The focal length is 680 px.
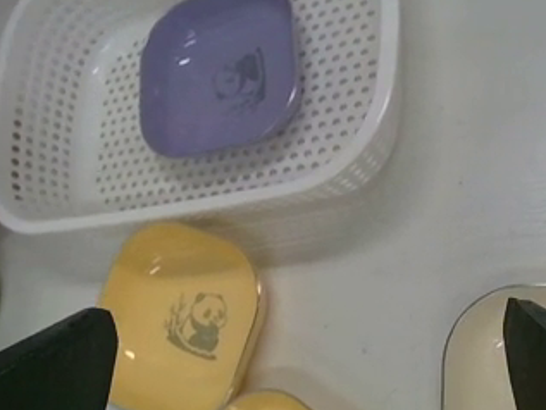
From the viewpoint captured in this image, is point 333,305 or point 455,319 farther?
point 333,305

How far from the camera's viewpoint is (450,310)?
1.421 ft

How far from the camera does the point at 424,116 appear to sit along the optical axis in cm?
48.0

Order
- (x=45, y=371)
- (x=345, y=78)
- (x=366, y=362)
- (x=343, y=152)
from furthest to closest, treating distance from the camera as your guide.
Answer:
(x=345, y=78) > (x=366, y=362) > (x=343, y=152) > (x=45, y=371)

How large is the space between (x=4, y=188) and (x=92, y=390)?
46.6cm

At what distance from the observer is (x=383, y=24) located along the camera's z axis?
1.366 ft

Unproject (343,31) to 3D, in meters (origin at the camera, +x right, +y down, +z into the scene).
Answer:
(0.056, -0.134, 0.530)

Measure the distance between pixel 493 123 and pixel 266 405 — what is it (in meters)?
0.244

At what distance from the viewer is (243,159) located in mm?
546

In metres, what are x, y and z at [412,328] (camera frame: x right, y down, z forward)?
(0.093, 0.082, 0.442)

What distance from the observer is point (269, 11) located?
54.4 centimetres

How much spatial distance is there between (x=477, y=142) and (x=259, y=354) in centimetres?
21.6

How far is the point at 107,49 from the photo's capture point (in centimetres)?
65.4

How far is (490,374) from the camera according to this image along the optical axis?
1.332 ft

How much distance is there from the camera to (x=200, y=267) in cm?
53.3

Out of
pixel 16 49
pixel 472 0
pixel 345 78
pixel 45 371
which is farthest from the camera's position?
pixel 16 49

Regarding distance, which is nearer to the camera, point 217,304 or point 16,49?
point 217,304

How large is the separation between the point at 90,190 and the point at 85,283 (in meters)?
0.083

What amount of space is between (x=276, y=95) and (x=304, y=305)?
165 millimetres

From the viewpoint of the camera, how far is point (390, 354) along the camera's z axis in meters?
0.446

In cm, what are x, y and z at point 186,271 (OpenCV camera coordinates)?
(-6.6, 5.2, 54.0)

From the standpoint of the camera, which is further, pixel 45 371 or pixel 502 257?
pixel 502 257

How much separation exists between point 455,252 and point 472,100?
0.107 meters
